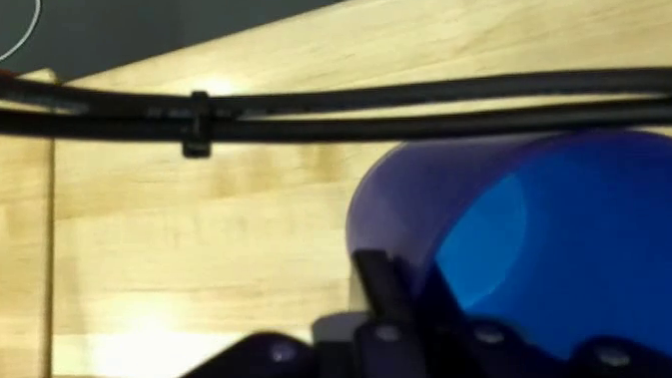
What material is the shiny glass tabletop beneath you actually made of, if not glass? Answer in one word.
Wood
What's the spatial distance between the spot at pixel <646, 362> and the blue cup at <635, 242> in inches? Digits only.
3.5
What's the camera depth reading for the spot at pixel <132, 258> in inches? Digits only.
18.2
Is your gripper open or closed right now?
It looks closed
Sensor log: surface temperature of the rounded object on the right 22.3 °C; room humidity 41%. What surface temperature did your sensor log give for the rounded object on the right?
22.3 °C
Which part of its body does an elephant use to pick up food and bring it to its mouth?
Its trunk
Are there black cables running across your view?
Yes, there are
